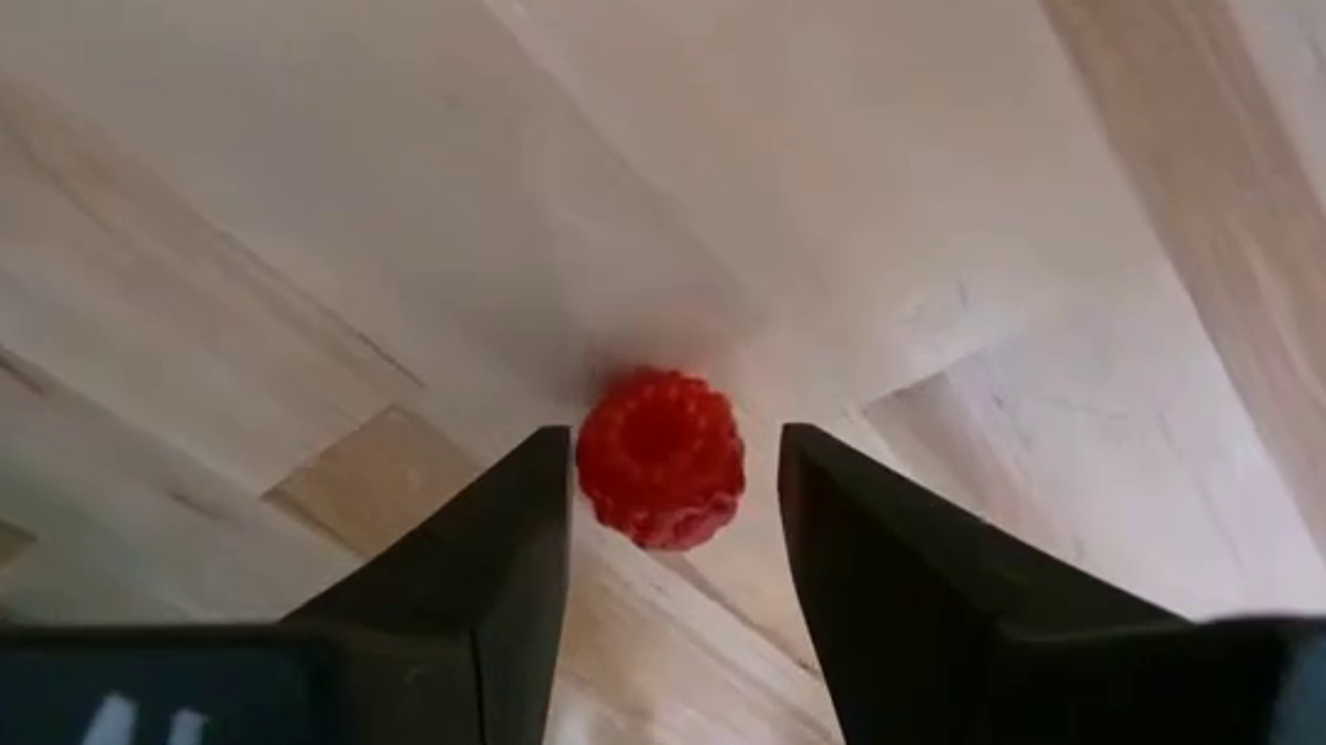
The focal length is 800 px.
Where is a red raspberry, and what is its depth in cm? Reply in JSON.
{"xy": [658, 433], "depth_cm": 10.7}
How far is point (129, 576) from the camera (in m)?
0.151
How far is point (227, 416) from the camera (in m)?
0.122
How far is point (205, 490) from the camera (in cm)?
13.4
